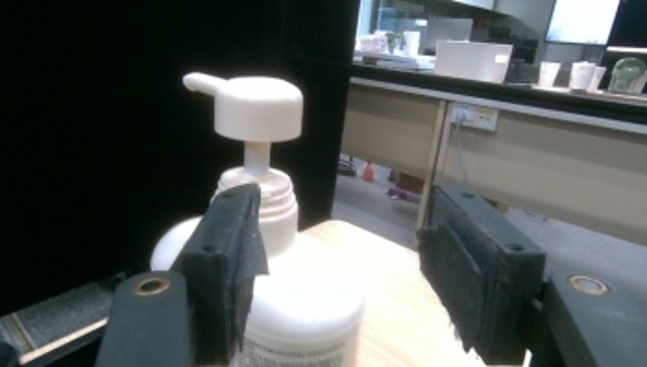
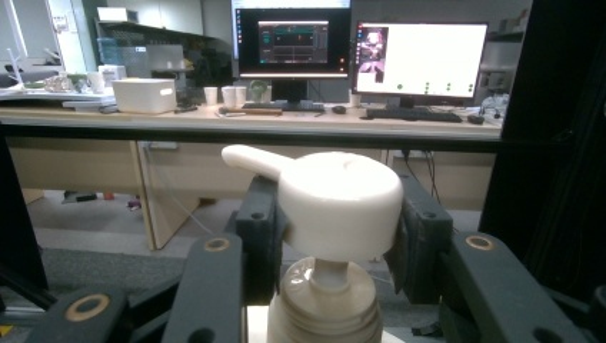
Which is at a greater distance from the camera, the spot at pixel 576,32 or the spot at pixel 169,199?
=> the spot at pixel 169,199
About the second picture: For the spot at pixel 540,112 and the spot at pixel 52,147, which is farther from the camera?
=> the spot at pixel 52,147
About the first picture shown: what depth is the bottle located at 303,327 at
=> 14 cm
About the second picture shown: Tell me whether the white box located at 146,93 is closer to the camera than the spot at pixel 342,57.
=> yes
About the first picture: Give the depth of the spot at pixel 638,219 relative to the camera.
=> 129 cm
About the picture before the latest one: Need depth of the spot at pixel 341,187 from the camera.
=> 243 cm
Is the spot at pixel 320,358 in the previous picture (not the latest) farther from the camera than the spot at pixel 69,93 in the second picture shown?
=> no
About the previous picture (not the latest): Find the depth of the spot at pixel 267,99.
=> 14 cm
